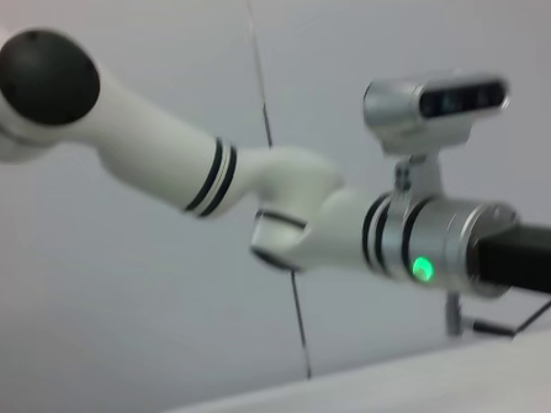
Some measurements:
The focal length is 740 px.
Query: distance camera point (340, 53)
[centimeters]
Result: Roughly 90.2 centimeters.
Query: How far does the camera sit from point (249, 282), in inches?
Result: Somewhere near 35.7 inches.
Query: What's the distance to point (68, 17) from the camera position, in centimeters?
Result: It's 86.7 centimeters away.
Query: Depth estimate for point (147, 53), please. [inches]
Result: 34.6 inches or so.
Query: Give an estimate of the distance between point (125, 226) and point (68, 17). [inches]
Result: Straight line: 9.7 inches.
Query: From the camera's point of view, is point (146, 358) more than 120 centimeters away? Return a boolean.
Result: False
